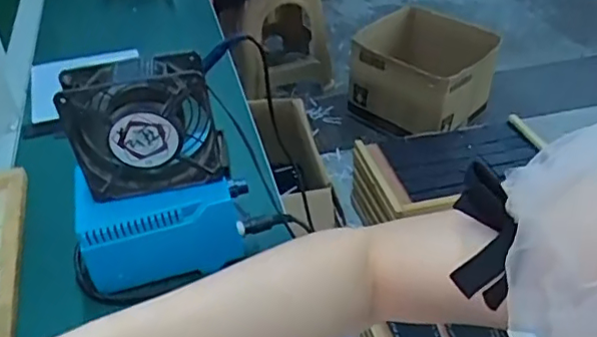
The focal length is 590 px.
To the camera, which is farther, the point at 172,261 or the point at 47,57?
the point at 47,57

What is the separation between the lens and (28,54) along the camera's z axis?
2.862ft

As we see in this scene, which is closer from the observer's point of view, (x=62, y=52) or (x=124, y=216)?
(x=124, y=216)

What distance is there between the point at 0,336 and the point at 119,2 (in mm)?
670

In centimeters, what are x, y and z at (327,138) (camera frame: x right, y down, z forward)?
(9.2, -9.6, 191.2)

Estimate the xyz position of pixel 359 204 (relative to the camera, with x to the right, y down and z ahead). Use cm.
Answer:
(16.7, 9.8, 163.0)

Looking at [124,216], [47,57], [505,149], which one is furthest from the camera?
[505,149]

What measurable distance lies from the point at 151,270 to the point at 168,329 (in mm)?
234

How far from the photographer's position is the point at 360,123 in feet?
6.225

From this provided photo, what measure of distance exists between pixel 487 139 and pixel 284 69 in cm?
88.0

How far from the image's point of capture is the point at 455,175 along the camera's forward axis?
1.434 m

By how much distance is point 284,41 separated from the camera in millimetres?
2118

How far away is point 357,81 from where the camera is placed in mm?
1892

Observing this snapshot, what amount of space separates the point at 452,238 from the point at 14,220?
1.543ft

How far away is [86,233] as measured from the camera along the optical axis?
51.2cm

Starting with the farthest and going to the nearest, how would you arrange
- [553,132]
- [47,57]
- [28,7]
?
1. [553,132]
2. [28,7]
3. [47,57]

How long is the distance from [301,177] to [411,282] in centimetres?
125.5

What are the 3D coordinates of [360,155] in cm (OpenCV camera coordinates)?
(16.2, -3.3, 155.1)

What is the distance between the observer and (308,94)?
218.2cm

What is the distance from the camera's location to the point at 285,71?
83.85 inches

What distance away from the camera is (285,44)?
2.138 metres

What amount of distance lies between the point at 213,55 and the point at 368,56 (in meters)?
1.159

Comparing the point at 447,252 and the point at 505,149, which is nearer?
the point at 447,252
